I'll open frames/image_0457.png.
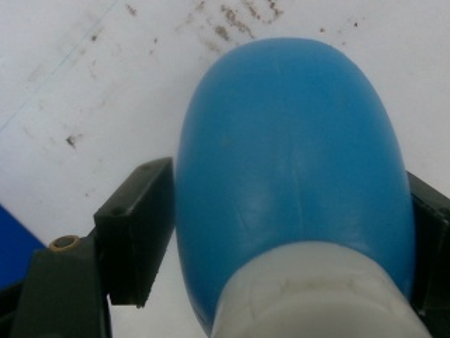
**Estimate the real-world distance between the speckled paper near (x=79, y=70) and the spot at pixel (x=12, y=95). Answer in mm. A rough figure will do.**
55

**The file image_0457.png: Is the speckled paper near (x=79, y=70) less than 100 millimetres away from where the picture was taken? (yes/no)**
no

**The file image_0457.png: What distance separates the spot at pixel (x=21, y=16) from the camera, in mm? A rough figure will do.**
205

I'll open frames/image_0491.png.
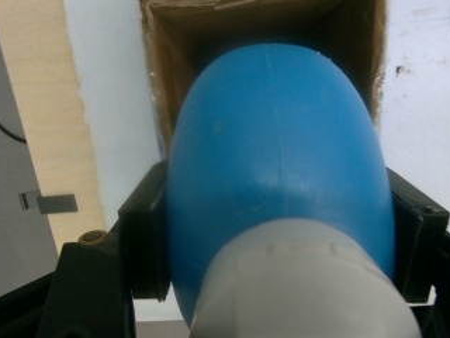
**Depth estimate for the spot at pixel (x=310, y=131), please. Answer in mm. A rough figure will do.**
73

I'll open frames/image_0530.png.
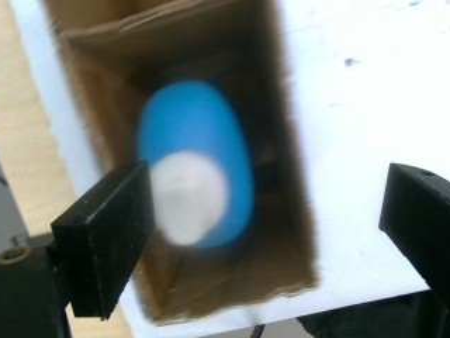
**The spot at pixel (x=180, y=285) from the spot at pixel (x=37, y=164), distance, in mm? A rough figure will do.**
241

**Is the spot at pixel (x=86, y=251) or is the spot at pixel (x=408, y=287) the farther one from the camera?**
spot at pixel (x=408, y=287)

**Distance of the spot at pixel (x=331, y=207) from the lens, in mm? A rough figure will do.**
312

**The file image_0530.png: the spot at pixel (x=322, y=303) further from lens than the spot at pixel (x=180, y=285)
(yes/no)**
yes

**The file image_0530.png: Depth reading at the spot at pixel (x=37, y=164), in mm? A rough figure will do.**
343

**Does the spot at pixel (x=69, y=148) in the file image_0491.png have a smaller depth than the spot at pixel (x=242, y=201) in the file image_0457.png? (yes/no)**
no

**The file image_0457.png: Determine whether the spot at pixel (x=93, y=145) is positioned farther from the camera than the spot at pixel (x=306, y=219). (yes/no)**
yes

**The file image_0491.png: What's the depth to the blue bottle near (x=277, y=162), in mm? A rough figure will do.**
70

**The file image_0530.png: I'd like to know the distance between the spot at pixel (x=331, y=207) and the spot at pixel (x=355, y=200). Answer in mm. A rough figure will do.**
25

